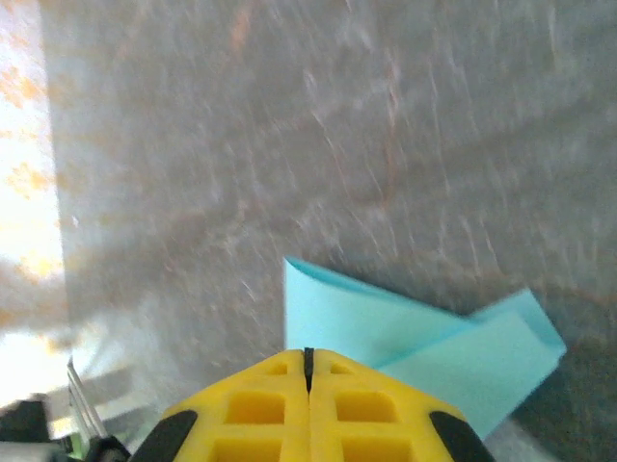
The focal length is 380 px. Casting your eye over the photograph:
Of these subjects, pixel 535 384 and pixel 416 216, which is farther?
pixel 416 216

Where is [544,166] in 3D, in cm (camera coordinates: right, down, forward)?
(4.7, -1.2, 7.6)

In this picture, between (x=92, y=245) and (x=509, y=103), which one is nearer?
(x=509, y=103)

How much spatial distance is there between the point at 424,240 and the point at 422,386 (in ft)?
0.127

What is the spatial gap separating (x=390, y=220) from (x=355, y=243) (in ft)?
0.051

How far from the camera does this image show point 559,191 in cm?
7.4

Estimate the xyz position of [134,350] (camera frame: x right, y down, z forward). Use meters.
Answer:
(-0.151, 0.105, 0.318)

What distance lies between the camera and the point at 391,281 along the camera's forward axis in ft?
0.351

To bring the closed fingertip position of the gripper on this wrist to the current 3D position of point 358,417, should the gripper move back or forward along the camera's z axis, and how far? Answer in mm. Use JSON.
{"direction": "back", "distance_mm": 20}

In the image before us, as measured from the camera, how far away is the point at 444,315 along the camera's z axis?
93mm

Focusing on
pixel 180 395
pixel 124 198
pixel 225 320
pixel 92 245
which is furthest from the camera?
pixel 92 245

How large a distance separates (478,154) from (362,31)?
50 millimetres

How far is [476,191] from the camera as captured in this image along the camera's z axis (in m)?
0.086

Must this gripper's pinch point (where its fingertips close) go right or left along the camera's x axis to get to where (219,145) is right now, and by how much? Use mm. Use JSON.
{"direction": "left", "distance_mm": 43}

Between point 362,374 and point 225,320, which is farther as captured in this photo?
point 225,320

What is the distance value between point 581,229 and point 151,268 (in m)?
0.254

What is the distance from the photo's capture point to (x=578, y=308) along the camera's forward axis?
73mm

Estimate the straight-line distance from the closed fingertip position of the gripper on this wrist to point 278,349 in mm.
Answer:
63

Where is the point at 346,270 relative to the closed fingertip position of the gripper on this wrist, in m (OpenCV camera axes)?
(0.010, -0.021, 0.027)

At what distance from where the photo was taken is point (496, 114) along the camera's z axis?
8.1 cm

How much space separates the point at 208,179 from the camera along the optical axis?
7.31 inches

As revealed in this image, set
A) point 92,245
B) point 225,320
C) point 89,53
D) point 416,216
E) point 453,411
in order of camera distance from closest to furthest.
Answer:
point 453,411 < point 416,216 < point 225,320 < point 89,53 < point 92,245

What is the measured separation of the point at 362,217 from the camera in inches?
4.46

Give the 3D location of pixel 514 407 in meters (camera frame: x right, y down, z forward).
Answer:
(0.045, 0.040, 0.083)

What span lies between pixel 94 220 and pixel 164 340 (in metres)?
0.195

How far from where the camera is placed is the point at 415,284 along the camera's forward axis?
3.98 inches

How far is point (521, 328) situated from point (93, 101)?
390 millimetres
